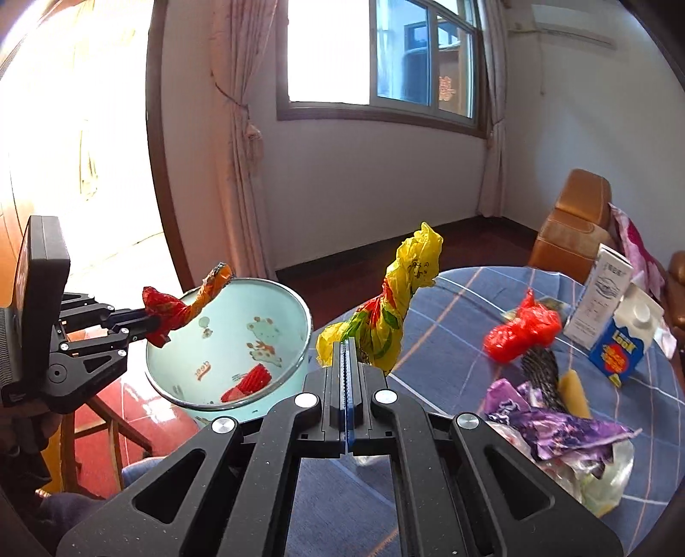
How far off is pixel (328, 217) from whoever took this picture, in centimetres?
134.0

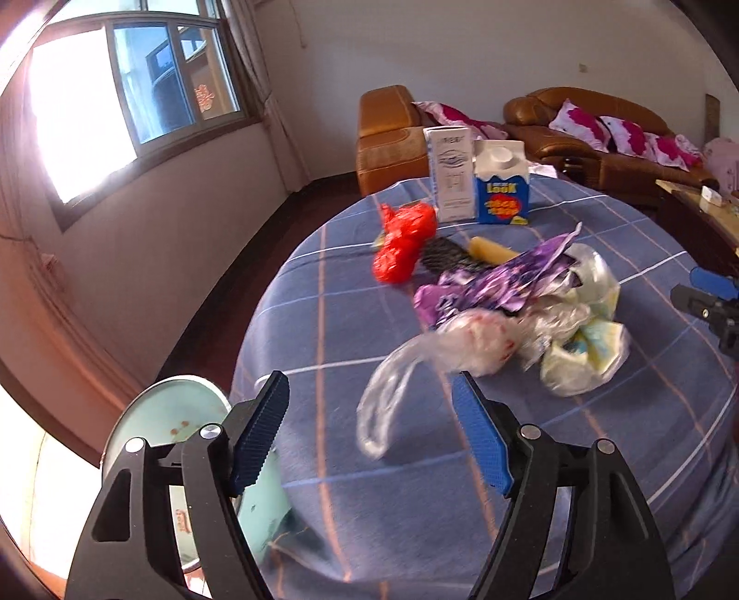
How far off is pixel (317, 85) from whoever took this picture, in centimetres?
184.1

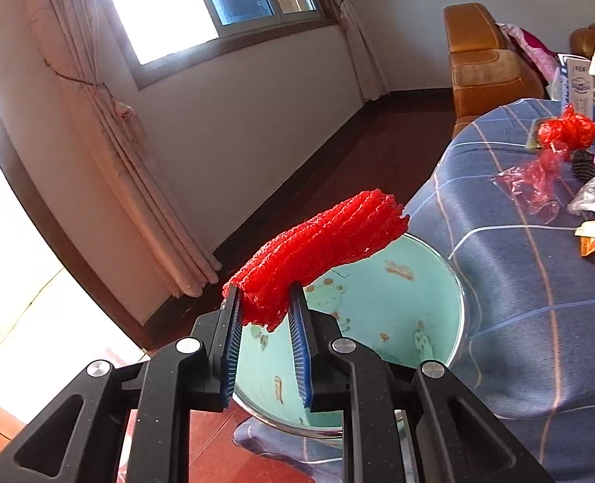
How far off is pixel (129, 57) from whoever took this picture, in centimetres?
74.9

